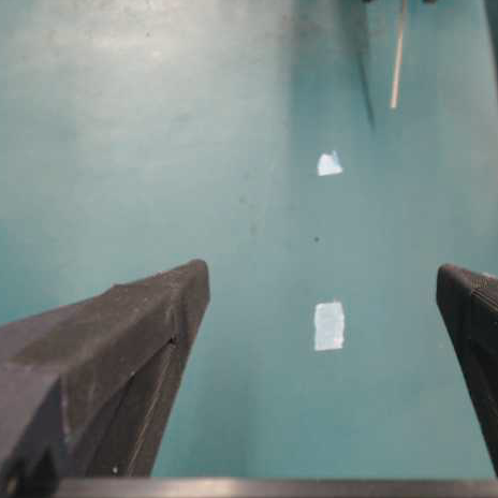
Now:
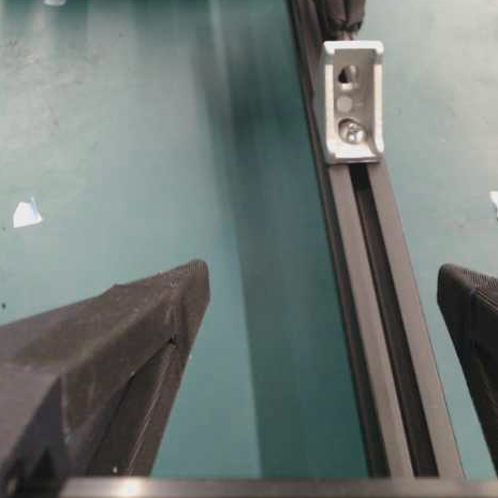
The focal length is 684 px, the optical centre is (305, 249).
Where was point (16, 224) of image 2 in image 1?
[319, 175]
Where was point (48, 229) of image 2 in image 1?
[347, 181]
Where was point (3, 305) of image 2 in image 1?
[314, 242]
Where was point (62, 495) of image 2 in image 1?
on the gripper
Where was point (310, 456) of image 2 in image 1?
out of view
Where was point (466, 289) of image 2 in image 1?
on the gripper
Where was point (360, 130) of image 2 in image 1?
out of view
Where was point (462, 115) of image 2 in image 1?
out of view
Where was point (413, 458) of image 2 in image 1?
out of view
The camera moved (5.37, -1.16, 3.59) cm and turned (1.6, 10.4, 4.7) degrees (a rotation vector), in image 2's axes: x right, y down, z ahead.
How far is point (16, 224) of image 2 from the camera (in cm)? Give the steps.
Match in image 1: (319, 175)
Lens distortion: small
Without the rotation = (319, 175) rotated by (-1.6, -10.4, -4.7) degrees = (189, 198)
Disparity in x = 189 - 16 = 173 px
Pixels from centre = 189 - 305 = -116 px
Depth = (focal length × move right - pixels from centre × move ahead) / disparity = (684 × 5.37 - (-116) × 3.59) / 173 = (3673.08 - (-416.44)) / 173 = 4089.52 / 173 = 23.6 cm
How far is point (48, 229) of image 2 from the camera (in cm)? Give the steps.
Match in image 1: (347, 181)
Lens distortion: small
Without the rotation = (347, 181) rotated by (-1.6, -10.4, -4.7) degrees = (218, 202)
Disparity in x = 218 - 48 = 170 px
Pixels from centre = 218 - 305 = -87 px
Depth = (focal length × move right - pixels from centre × move ahead) / disparity = (684 × 5.37 - (-87) × 3.59) / 170 = (3673.08 - (-312.33)) / 170 = 3985.41 / 170 = 23.4 cm
